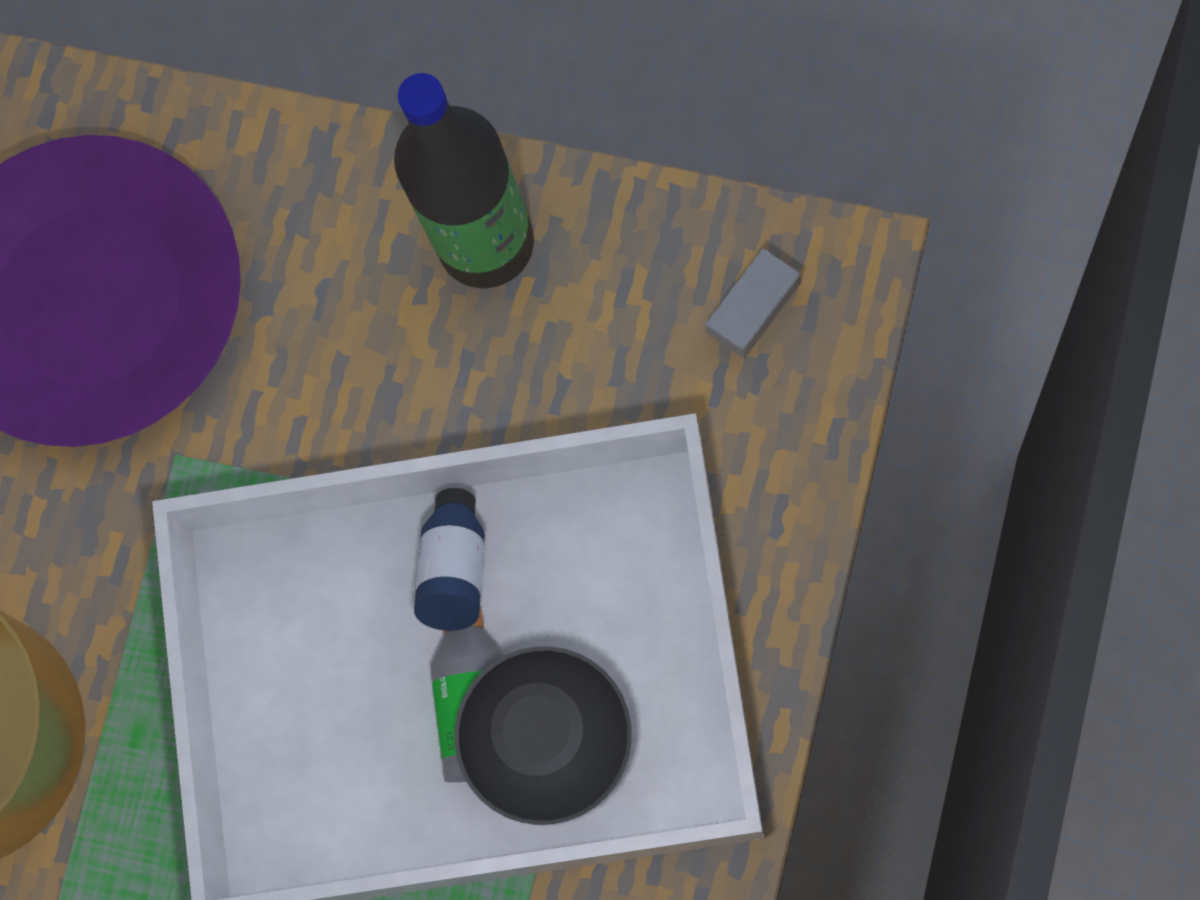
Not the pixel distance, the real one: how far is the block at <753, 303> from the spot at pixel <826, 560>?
0.20 metres.
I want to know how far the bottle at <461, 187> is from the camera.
1.60 metres.
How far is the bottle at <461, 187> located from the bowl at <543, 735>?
0.39 metres.
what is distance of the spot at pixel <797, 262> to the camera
1.77 metres.
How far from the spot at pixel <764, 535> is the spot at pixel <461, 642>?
0.24 metres.
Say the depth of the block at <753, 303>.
1.74 metres.
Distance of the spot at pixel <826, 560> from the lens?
1.72 metres.
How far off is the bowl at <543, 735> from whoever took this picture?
1.65 metres.
